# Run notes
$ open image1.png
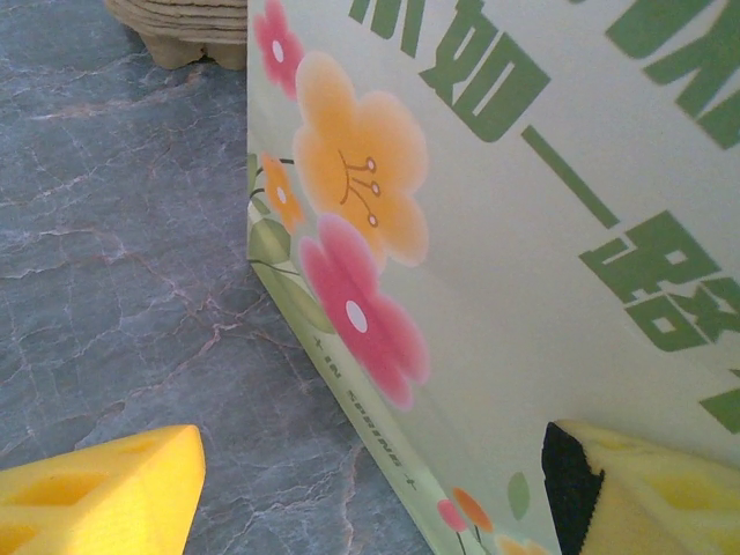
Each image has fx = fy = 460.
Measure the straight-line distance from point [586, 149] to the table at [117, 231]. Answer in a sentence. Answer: The estimated distance from the table at [117, 231] to point [586, 149] is 24.3cm.
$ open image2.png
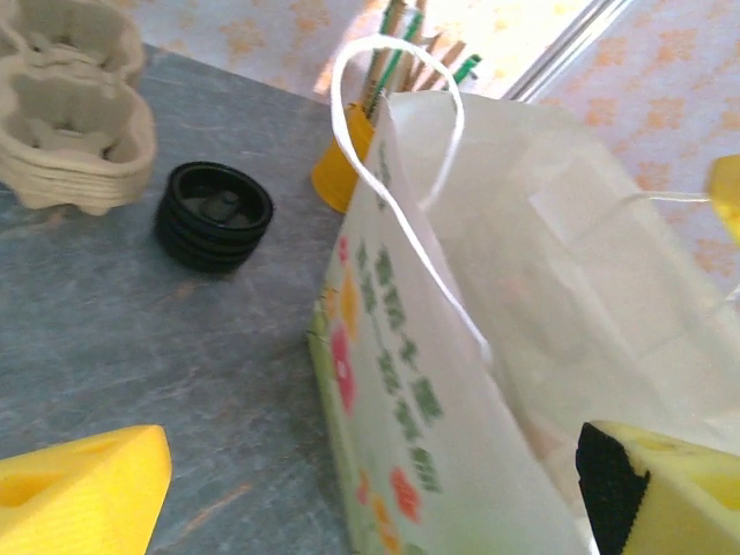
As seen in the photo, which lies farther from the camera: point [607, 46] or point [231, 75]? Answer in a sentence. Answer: Of point [607, 46] and point [231, 75], the one sitting further away is point [607, 46].
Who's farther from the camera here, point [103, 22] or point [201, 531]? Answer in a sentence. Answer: Seen from the camera, of point [103, 22] and point [201, 531] the further one is point [103, 22].
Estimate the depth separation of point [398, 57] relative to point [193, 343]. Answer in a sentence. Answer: Depth-wise, point [398, 57] exceeds point [193, 343] by 12.4cm.
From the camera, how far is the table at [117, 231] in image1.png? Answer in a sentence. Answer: The depth of the table at [117, 231] in image1.png is 24.4cm.
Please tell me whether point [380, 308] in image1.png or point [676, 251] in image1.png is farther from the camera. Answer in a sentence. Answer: Measured from the camera, the farther of point [380, 308] in image1.png and point [676, 251] in image1.png is point [380, 308] in image1.png.
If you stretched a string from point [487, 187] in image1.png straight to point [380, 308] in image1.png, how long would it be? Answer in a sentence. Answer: A string stretched from point [487, 187] in image1.png to point [380, 308] in image1.png would measure 6.2cm.
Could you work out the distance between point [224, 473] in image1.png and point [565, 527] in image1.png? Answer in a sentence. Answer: A straight line from point [224, 473] in image1.png to point [565, 527] in image1.png would be 16.5cm long.
